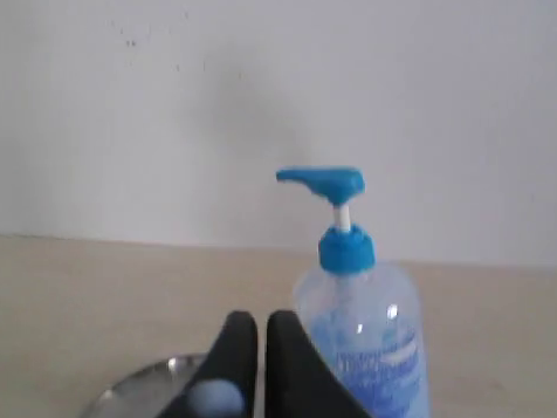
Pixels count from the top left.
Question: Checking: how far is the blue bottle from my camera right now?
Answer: 12.4 in

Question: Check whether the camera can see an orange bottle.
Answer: no

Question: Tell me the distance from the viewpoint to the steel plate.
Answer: 19.7 in

